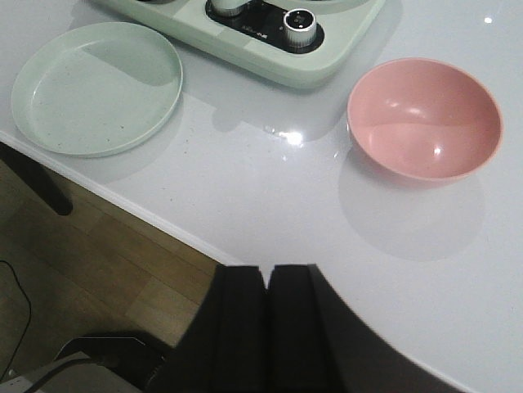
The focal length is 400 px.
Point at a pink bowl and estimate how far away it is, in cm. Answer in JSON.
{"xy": [423, 119], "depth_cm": 40.6}
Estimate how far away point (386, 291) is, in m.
0.351
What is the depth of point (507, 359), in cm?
32.3
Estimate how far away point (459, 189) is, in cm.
39.1
